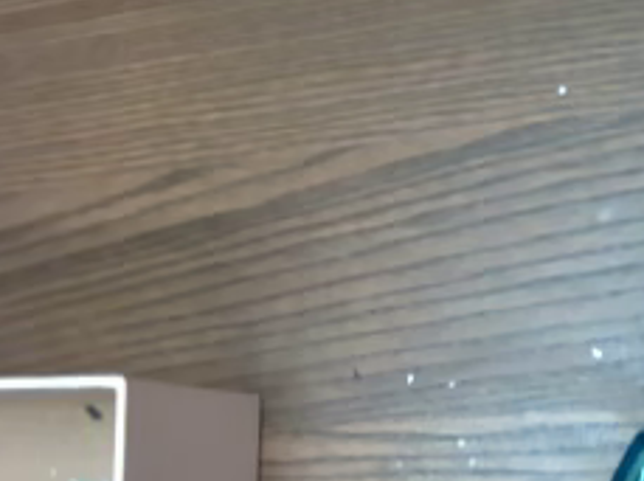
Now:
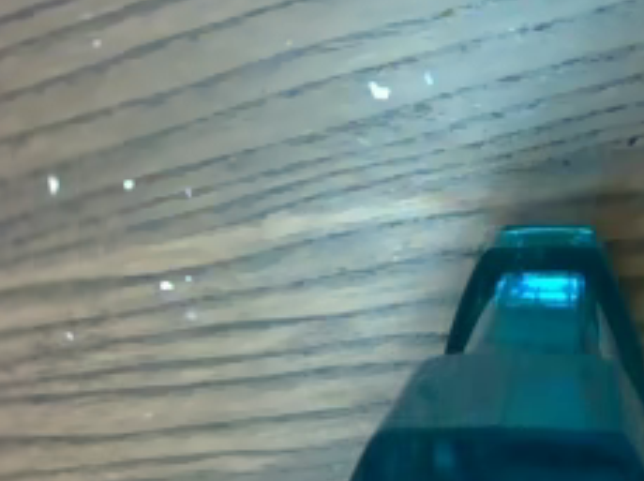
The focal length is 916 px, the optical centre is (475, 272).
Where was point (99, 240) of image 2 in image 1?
[429, 412]
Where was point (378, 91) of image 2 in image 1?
[596, 353]
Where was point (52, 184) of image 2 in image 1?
[409, 378]
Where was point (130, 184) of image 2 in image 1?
[453, 384]
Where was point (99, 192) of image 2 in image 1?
[435, 386]
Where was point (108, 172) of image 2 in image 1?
[441, 376]
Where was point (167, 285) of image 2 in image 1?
[461, 443]
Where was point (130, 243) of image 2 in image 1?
[447, 416]
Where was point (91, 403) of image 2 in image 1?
out of view
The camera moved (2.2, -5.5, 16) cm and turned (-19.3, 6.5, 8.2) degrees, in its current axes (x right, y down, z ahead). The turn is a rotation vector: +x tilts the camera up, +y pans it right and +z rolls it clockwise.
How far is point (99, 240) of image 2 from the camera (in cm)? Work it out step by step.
Match in image 1: (429, 412)
Lens distortion: small
With the camera's turn undone = (429, 412) rotated by (19.3, -6.5, -8.2) degrees = (321, 114)
Disparity in x = 321 - 99 = 222 px
Pixels from centre = 321 - 475 = -154 px
Depth = (focal length × move right - pixels from centre × move ahead) / disparity = (916 × 2.2 - (-154) × 16) / 222 = (2015.2 - (-2464)) / 222 = 4479.2 / 222 = 20.2 cm
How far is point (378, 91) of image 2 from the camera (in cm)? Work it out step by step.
Match in image 1: (596, 353)
Lens distortion: small
With the camera's turn undone = (596, 353) rotated by (19.3, -6.5, -8.2) degrees = (481, 30)
Disparity in x = 481 - 378 = 103 px
Pixels from centre = 481 - 475 = 6 px
Depth = (focal length × move right - pixels from centre × move ahead) / disparity = (916 × 2.2 - 6 × 16) / 103 = (2015.2 - 96) / 103 = 1919.2 / 103 = 18.6 cm
